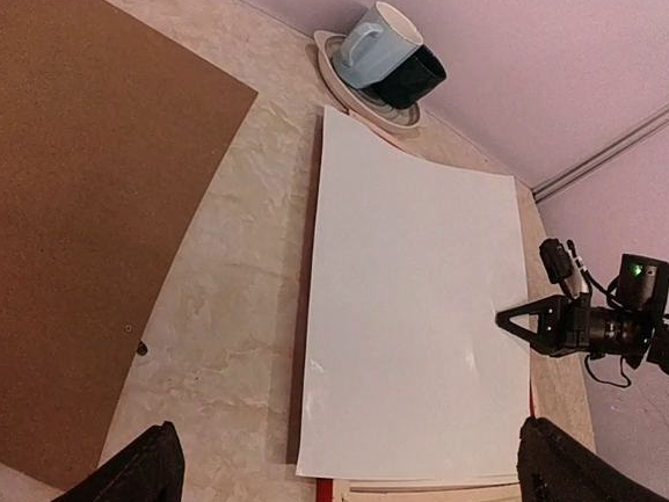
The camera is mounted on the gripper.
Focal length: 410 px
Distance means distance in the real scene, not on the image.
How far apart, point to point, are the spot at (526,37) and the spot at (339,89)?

14.2 inches

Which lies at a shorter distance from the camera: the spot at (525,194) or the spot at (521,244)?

the spot at (521,244)

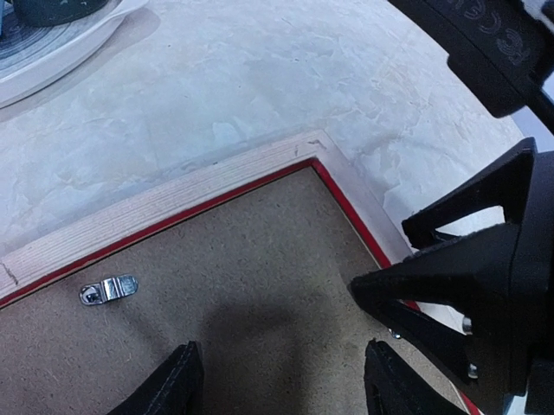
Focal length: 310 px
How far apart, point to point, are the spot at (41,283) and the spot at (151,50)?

6.2 inches

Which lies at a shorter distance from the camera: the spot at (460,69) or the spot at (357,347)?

the spot at (460,69)

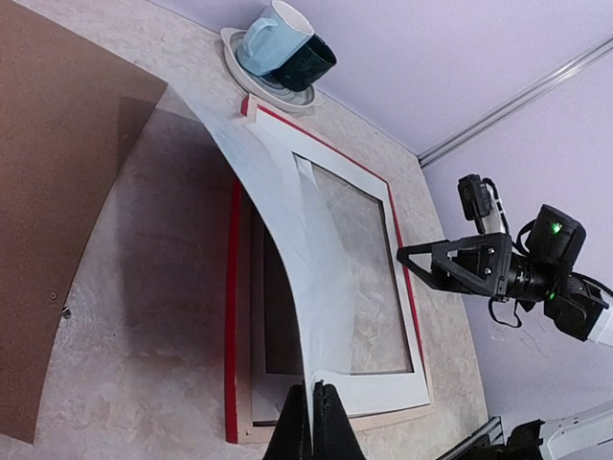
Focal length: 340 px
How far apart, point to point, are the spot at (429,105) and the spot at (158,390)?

32.0 inches

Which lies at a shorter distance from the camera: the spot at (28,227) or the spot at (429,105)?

the spot at (28,227)

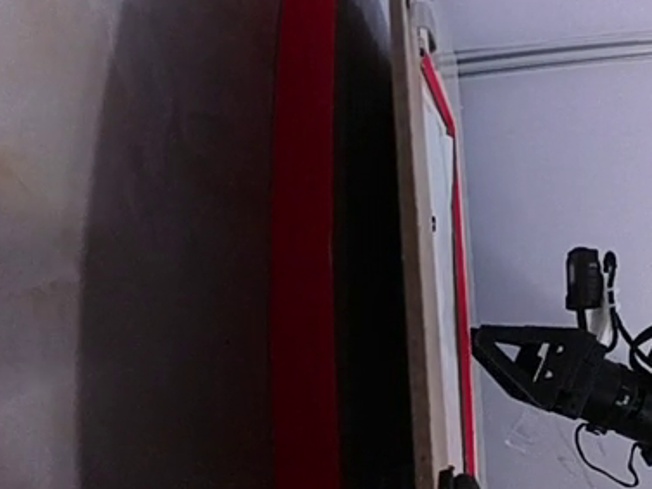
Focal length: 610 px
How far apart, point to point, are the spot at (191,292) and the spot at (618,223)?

29.9 inches

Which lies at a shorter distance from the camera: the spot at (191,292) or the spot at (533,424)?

the spot at (191,292)

